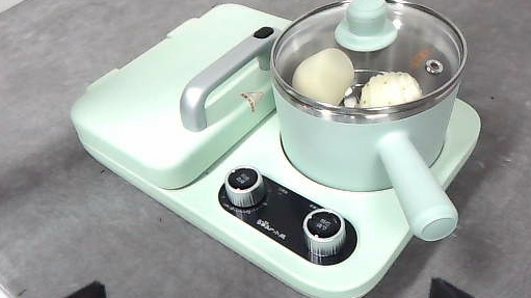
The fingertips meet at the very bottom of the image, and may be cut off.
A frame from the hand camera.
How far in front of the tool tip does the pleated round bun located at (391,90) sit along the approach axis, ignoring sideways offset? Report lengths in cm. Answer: 28.3
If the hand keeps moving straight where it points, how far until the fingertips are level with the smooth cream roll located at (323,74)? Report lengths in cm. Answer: 32.0
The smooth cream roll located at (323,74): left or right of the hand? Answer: right
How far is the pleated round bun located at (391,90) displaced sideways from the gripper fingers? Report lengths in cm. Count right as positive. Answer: 10.2
